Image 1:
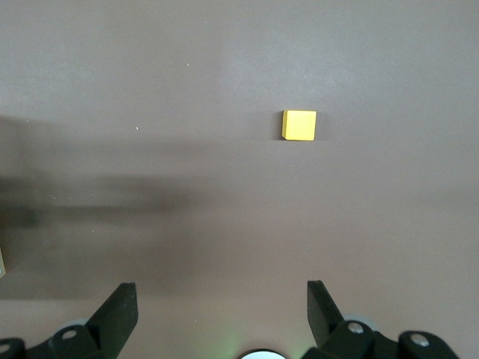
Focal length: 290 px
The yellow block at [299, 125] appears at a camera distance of 19.7 inches.
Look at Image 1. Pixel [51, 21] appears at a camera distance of 19.7 inches.
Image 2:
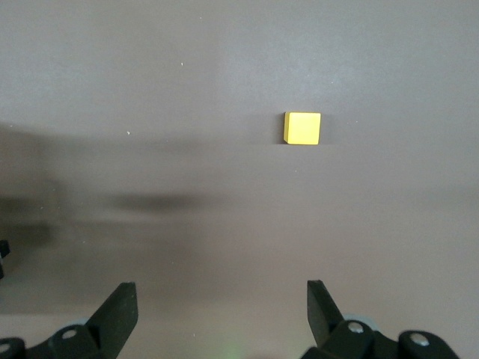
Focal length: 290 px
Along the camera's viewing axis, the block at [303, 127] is 18.2 inches out.
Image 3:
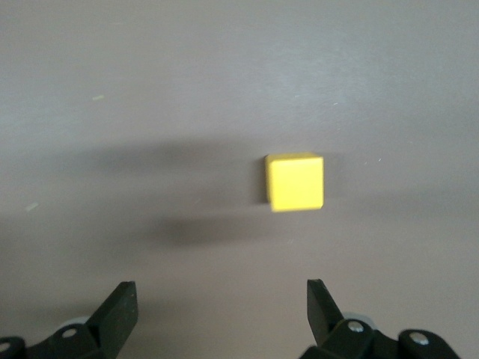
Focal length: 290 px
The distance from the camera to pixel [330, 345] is 3.6 inches.
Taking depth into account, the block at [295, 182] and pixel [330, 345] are 7.6 inches apart.
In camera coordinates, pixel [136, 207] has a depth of 12.9 inches.
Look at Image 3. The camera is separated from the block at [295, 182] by 10.9 inches.
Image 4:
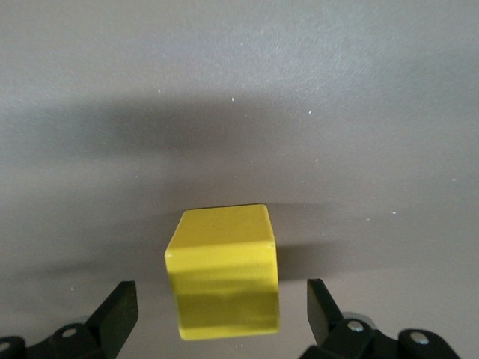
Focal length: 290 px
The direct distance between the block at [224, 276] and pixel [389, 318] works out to 5.4 inches.
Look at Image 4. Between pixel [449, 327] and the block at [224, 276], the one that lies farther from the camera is pixel [449, 327].
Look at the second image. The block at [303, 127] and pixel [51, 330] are 26.4 inches apart.
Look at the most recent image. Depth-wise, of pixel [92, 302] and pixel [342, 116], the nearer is pixel [342, 116].
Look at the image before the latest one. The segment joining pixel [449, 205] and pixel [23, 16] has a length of 19.5 inches.
